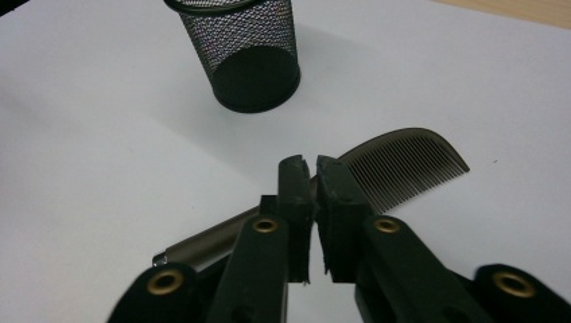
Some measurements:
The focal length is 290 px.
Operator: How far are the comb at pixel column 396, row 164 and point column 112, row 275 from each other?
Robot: ~209 mm
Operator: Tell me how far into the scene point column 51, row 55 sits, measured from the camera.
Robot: ~334 mm
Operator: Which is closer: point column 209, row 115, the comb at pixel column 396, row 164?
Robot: the comb at pixel column 396, row 164
